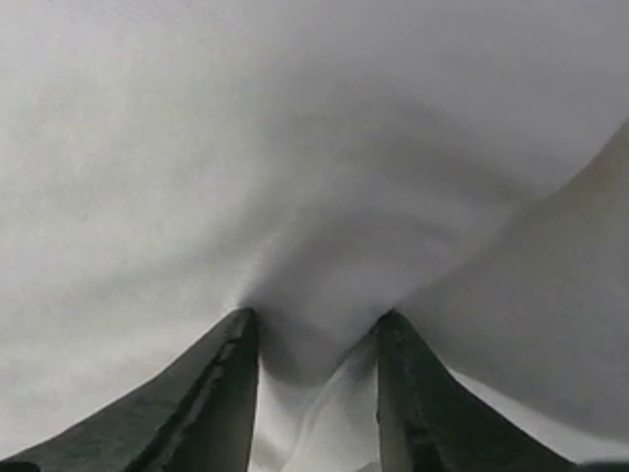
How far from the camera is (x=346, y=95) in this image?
0.12 meters

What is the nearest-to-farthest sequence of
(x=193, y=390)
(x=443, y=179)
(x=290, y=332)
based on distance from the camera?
(x=193, y=390), (x=443, y=179), (x=290, y=332)

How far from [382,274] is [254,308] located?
25 mm

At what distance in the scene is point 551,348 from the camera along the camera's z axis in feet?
0.47

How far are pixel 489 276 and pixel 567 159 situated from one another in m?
0.03

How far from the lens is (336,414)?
0.16m

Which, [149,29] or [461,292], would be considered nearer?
[149,29]

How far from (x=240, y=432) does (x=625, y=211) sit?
0.07 m

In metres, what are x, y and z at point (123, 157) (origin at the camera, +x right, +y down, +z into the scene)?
(-0.030, -0.013, 0.127)

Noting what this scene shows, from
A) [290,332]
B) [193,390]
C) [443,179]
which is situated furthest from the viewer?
[290,332]

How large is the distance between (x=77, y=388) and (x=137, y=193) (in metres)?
0.05

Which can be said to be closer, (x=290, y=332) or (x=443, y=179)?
(x=443, y=179)

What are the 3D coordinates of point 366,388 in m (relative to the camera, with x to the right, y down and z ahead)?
(0.010, 0.030, 0.154)

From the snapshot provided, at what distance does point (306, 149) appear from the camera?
124 mm

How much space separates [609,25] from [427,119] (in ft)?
0.09

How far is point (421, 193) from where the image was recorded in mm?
126

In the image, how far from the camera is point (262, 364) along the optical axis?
0.15m

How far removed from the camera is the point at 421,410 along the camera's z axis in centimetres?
9.5

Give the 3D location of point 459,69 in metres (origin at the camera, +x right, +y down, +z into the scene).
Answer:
(0.021, -0.024, 0.112)

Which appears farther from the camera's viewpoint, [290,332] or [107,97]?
[290,332]

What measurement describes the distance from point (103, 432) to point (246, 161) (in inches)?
2.06

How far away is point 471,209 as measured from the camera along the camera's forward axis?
12.8cm

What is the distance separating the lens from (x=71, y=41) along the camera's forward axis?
0.12 m
